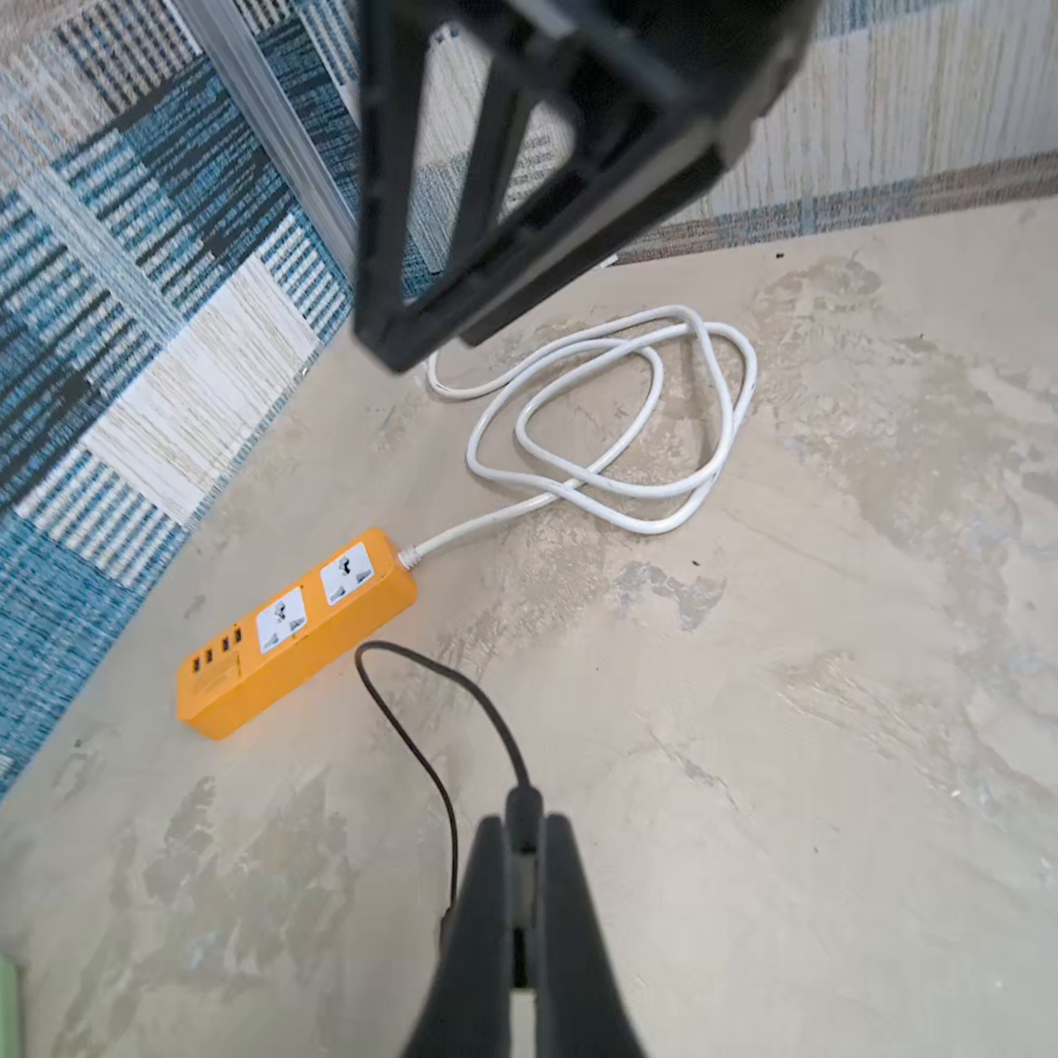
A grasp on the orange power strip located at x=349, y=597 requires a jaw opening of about 5.4 centimeters.
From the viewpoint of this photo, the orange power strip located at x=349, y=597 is 36.8 centimeters away.
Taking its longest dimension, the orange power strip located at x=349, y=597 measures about 15.9 centimeters.
